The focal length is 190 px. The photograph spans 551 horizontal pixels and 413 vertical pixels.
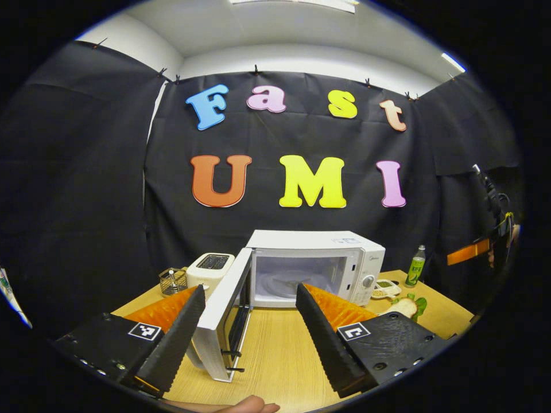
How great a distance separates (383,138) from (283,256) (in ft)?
3.20

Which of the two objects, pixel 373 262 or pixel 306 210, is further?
pixel 306 210

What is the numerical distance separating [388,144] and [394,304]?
949 mm

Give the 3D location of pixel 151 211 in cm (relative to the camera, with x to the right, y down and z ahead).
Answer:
(-63.3, 2.7, 79.0)

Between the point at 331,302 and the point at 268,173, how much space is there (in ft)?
2.71

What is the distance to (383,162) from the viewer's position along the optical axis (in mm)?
888

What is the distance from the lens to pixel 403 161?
88.5 centimetres

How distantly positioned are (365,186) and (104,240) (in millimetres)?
1314

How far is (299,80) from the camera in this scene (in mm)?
905

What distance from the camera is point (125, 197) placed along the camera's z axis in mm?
657

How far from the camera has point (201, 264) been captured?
49.0 centimetres

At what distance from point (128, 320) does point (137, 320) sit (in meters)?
0.01

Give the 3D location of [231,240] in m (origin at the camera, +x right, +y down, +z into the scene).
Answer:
(-0.213, 0.185, 0.852)

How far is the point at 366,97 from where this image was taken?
2.983 ft

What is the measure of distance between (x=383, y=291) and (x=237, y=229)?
0.72 metres

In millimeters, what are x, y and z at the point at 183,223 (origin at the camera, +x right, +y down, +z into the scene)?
(-450, 95, 823)

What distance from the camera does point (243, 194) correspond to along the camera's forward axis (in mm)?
872

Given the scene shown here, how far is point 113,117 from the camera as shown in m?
0.52

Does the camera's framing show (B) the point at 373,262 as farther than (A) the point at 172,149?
No

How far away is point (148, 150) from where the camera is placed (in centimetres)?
77.4

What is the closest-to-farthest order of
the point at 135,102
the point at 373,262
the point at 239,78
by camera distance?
the point at 373,262
the point at 135,102
the point at 239,78

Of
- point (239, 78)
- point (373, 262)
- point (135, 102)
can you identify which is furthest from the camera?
point (239, 78)

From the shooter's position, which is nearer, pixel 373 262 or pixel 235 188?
pixel 373 262
